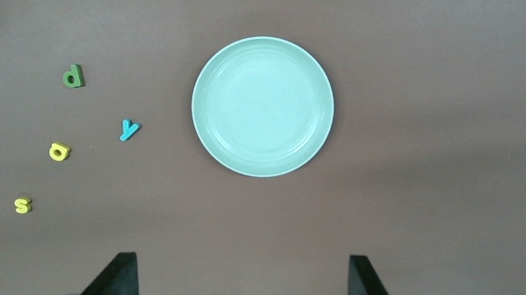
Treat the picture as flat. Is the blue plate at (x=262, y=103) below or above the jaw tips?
above
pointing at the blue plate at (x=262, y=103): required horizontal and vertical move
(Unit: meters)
right 0.003 / up 0.059
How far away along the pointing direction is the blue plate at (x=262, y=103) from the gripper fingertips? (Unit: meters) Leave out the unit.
0.369
